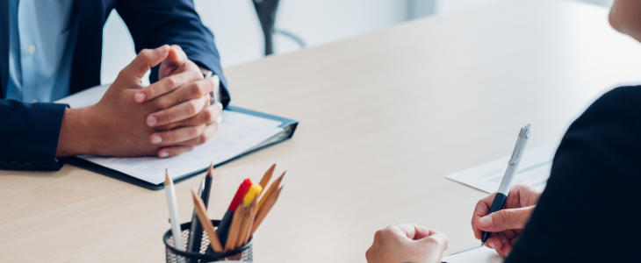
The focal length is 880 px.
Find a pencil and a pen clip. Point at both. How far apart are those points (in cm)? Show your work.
Pencil: pixel (195, 223), depth ≈ 80.4 cm
Pen clip: pixel (520, 144), depth ≈ 101.6 cm
Gap across the image ≈ 35.2 cm
Depth gap = 101.6 - 80.4 = 21.2 cm
Total distance = sqrt(gap across the image^2 + depth gap^2) = sqrt(35.2^2 + 21.2^2) = 41.1 cm
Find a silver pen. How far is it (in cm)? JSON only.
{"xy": [509, 174], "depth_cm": 100.1}
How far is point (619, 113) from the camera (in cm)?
73.0
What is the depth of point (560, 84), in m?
1.497
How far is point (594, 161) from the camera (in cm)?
72.0
